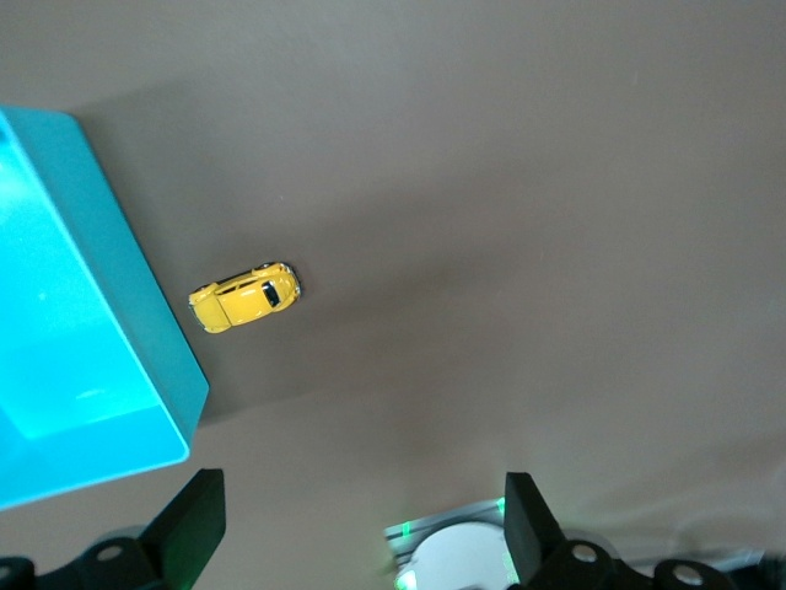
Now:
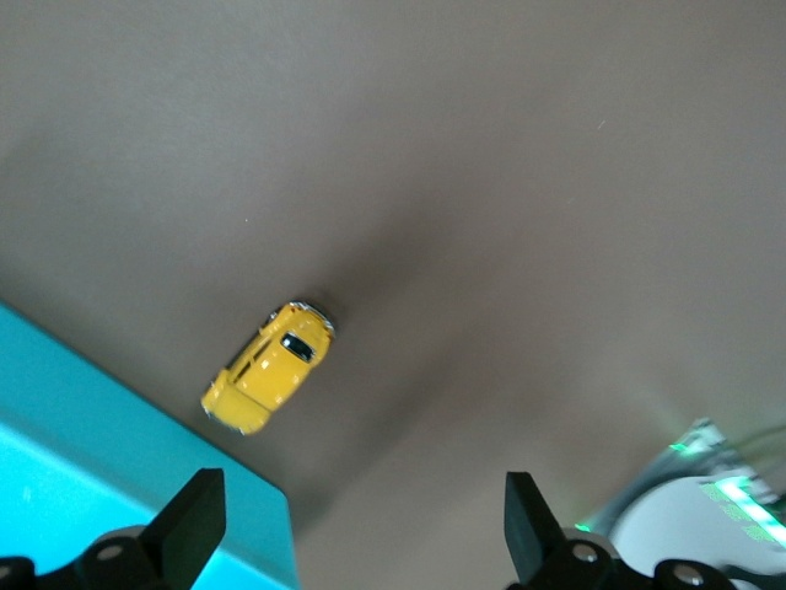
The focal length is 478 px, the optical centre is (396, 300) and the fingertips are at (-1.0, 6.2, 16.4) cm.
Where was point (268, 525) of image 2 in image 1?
[190, 402]
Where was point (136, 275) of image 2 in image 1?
[193, 195]
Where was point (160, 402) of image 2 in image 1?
[162, 281]
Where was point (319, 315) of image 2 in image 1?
[296, 280]
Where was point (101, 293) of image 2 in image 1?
[164, 193]
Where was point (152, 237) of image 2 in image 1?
[217, 177]
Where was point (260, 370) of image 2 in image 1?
[239, 296]
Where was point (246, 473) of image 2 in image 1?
[191, 358]
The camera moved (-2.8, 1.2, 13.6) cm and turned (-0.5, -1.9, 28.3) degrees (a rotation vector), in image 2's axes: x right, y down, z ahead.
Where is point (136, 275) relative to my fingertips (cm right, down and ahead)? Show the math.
Same point in image 1: (193, 195)
Lens distortion: small
Without the rotation = (193, 195) rotated by (0.5, 1.9, -28.3) degrees = (185, 296)
Disparity in x = 185 - 136 = 49 px
Pixels from centre = 185 - 396 = -211 px
Depth = (focal length * move right - pixels from centre * move ahead) / disparity = (478 * (-2.8) - (-211) * 13.6) / 49 = (-1338.4 - (-2869.6)) / 49 = 1531.2 / 49 = 31.2 cm
Right of the camera = (x - centre x) * depth / focal length = (136 - 396) * 31.2 / 478 = -17.0 cm
Down from the camera = (y - centre y) * depth / focal length = (275 - 300) * 31.2 / 478 = -1.6 cm
Offset = (right, down, depth) - fingertips = (-17.0, -1.6, 31.2) - (-1.0, 6.2, 16.4) = (-16.0, -7.8, 14.8) cm
Between the fingers? no
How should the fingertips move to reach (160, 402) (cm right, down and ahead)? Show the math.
Same point in image 1: (162, 281)
Lens distortion: small
Without the rotation = (162, 281) rotated by (0.5, 1.9, -28.3) degrees = (198, 385)
Disparity in x = 198 - 160 = 38 px
Pixels from centre = 198 - 396 = -198 px
Depth = (focal length * move right - pixels from centre * move ahead) / disparity = (478 * (-2.8) - (-198) * 13.6) / 38 = (-1338.4 - (-2692.8)) / 38 = 1354.4 / 38 = 35.6 cm
Right of the camera ~ -17.7 cm
Down from the camera ~ 7.7 cm
Offset = (right, down, depth) - fingertips = (-17.7, 7.7, 35.6) - (-1.0, 6.2, 16.4) = (-16.7, 1.5, 19.2) cm
Between the fingers? no
